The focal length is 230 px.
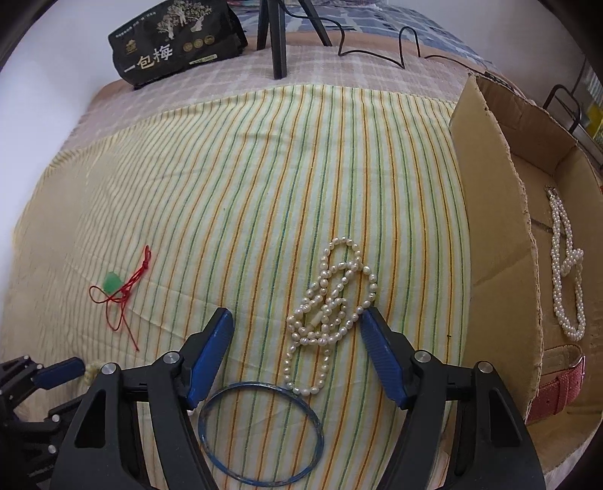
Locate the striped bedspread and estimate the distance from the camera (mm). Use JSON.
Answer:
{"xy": [245, 170], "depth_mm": 154}

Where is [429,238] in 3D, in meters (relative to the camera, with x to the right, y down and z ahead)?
(0.079, -0.007, 0.121)

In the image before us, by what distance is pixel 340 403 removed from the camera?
0.317 feet

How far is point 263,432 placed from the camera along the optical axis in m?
0.093

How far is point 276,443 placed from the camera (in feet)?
0.298

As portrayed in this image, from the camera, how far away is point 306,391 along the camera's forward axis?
0.328 feet

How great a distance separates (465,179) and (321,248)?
0.376ft

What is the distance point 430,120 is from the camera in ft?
0.530

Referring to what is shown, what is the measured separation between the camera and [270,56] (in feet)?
0.791

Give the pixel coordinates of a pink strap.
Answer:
(558, 388)

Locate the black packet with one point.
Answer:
[173,42]

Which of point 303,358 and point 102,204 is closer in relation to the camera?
point 303,358

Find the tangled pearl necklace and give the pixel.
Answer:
(330, 305)

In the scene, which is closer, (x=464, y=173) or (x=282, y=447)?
(x=282, y=447)

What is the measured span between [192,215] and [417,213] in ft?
0.476

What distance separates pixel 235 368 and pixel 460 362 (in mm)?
124

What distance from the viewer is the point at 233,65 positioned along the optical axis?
0.786ft

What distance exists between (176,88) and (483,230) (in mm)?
374

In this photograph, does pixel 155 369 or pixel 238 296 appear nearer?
pixel 155 369

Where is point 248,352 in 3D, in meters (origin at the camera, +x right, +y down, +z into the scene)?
(-0.025, 0.053, 0.110)

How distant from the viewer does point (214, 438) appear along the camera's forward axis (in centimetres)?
9.3
